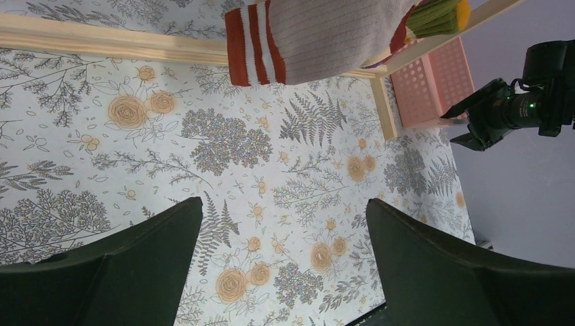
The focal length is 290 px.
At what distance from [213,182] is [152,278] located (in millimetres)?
279

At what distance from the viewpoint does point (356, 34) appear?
19.7cm

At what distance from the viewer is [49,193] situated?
275mm

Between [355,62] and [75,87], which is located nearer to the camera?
[355,62]

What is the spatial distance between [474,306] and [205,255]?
12.72 inches

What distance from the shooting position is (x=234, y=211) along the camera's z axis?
0.377m

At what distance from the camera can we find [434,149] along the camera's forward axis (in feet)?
2.280

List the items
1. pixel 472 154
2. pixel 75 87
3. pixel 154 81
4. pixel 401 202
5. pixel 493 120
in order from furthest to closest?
pixel 472 154
pixel 401 202
pixel 493 120
pixel 154 81
pixel 75 87

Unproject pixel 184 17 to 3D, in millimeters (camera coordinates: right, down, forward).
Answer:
(-142, -201, 393)

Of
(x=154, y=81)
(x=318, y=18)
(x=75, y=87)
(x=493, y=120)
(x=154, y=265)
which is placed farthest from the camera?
(x=493, y=120)

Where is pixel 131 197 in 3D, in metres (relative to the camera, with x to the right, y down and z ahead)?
(-0.170, 0.034, 0.314)

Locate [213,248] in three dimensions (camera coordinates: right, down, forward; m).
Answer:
(-0.092, 0.099, 0.352)

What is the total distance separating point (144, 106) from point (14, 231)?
0.557 ft

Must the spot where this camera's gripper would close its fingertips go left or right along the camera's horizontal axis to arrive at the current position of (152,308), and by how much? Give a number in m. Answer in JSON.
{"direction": "left", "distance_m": 0.043}

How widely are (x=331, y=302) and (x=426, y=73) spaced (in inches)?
18.76

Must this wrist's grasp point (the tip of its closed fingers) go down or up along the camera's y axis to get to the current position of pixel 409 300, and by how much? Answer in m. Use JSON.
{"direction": "down", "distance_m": 0.027}

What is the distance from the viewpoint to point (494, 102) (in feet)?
1.655

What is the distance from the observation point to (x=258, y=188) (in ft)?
1.324

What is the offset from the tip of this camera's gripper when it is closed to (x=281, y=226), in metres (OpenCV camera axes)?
(-0.009, 0.066, 0.263)

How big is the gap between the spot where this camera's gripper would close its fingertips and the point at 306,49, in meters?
0.128

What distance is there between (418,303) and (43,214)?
32.5 centimetres

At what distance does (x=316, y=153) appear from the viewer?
478 millimetres

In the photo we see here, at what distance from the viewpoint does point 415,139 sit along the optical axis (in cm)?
65.3

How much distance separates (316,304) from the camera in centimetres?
41.9

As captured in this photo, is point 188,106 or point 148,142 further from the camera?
point 188,106

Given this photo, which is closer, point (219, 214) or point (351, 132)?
point (219, 214)

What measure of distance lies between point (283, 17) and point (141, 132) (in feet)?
0.712
